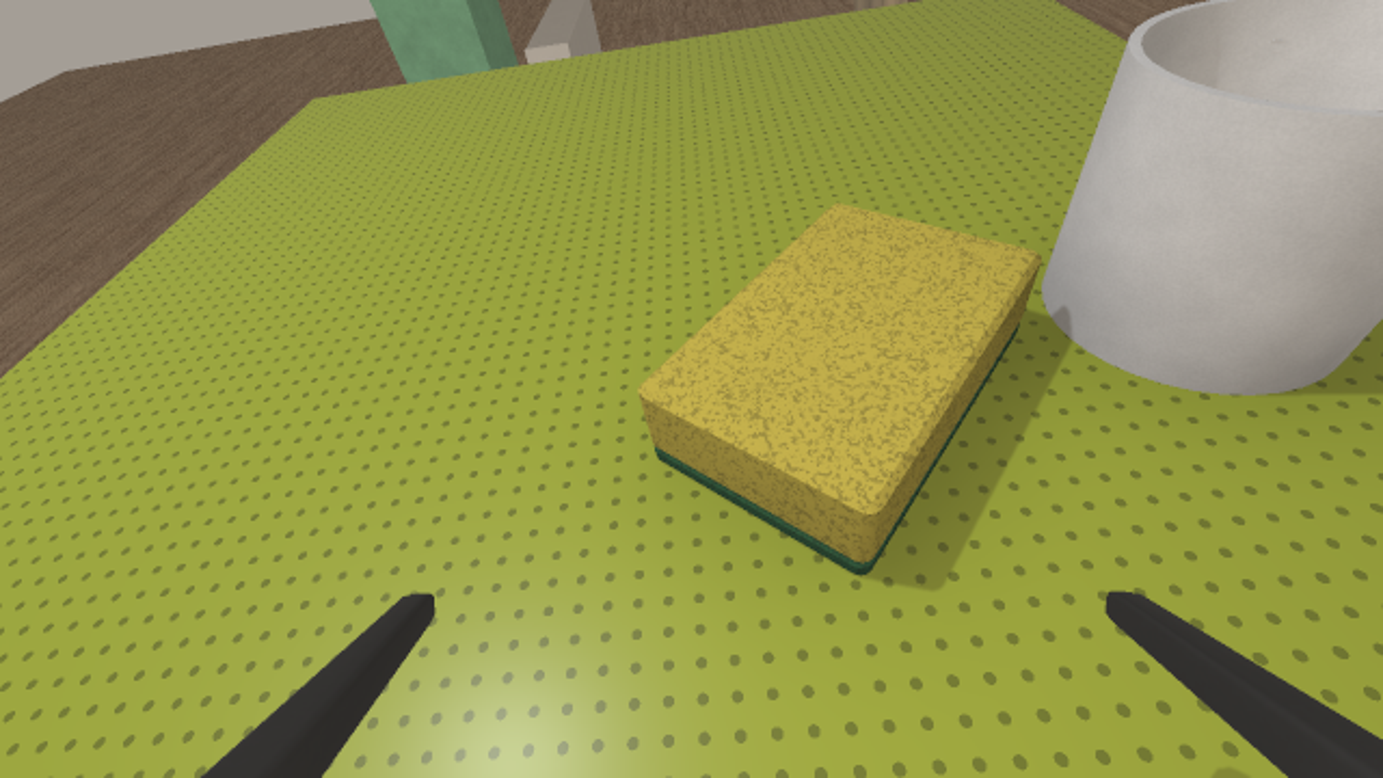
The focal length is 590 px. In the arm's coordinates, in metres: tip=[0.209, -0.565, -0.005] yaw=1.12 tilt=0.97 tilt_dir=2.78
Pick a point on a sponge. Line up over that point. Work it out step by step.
Sponge: pixel (841, 377)
Spot straight below the gripper: (780, 722)
Gap right in the picture ≈ 0.024 m
Gap up in the picture ≈ 0.074 m
Picture right, in the arm's axes = (cos(yaw), sin(yaw)) = (cos(1.12), sin(1.12)) = (0.436, 0.900)
Picture up, in the arm's axes = (-sin(yaw), cos(yaw)) = (-0.900, 0.436)
Move = gap right × picture right + gap up × picture up = 0.024 × (0.436, 0.900) + 0.074 × (-0.900, 0.436) = (-0.056, 0.054) m
Goal = tip + move = (0.209, -0.565) + (-0.056, 0.054) = (0.153, -0.511) m
Distance to move = √((-0.056)² + 0.054²) = 0.078 m
Lined up to begin with (within 0.02 m)? 0.078 ≥ 0.02, so no
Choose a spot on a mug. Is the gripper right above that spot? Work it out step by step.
Mug: pixel (1232, 199)
Spot straight below the gripper: (780, 722)
Gap right in the picture ≈ 0.121 m
Gap up in the picture ≈ 0.095 m
Picture right, in the arm's axes = (cos(yaw), sin(yaw)) = (cos(1.12), sin(1.12)) = (0.436, 0.900)
Picture up, in the arm's axes = (-sin(yaw), cos(yaw)) = (-0.900, 0.436)
Move = gap right × picture right + gap up × picture up = 0.121 × (0.436, 0.900) + 0.095 × (-0.900, 0.436) = (-0.033, 0.150) m
Goal = tip + move = (0.209, -0.565) + (-0.033, 0.150) = (0.176, -0.415) m
Distance to move = √((-0.033)² + 0.150²) = 0.154 m
Lined up (within 0.02 m)? 0.154 ≥ 0.02, so no
